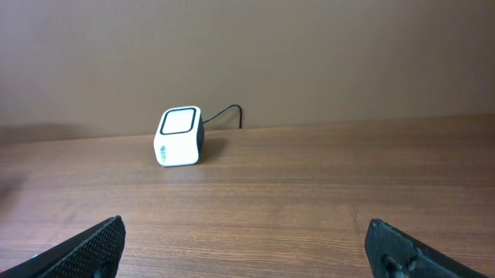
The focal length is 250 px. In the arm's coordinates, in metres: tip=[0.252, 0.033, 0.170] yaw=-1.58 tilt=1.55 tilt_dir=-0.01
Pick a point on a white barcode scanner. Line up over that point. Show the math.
White barcode scanner: at (179, 137)
Going straight down, the gripper lands: below the image
Error right in the image ~ -0.148 m
Error up in the image ~ 0.375 m
Image right, in the arm's axes = (cos(yaw), sin(yaw)) = (cos(-1.58), sin(-1.58)) = (-0.009, -1.000)
Image up, in the arm's axes = (-sin(yaw), cos(yaw)) = (1.000, -0.009)
Move = error right * image right + error up * image up = -0.148 * (-0.009, -1.000) + 0.375 * (1.000, -0.009) = (0.376, 0.145) m
New position = tip + move = (0.252, 0.033) + (0.376, 0.145) = (0.628, 0.178) m
Length of the move = sqrt(0.376**2 + 0.145**2) = 0.403 m
Lined up before the move (within 0.02 m)? 0.403 >= 0.02, so no
